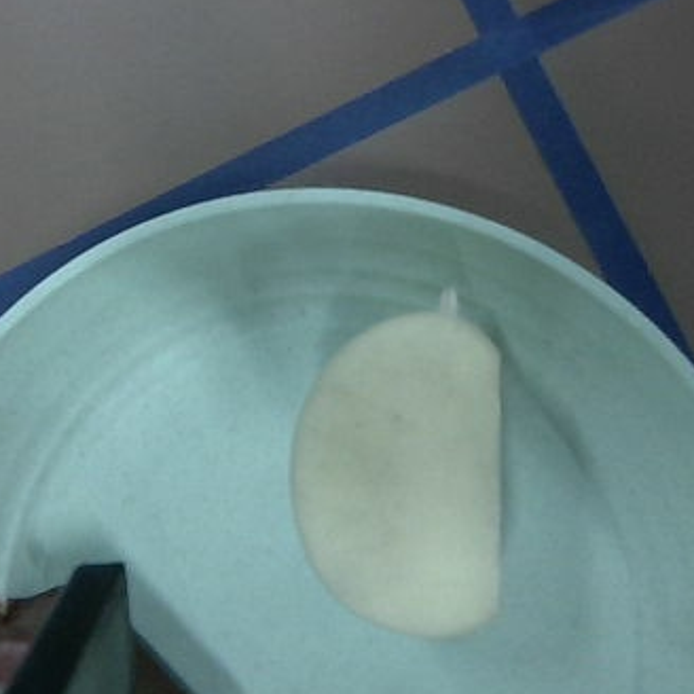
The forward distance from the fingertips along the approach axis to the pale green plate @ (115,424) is 2.9 inches.
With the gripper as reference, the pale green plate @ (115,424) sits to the left.
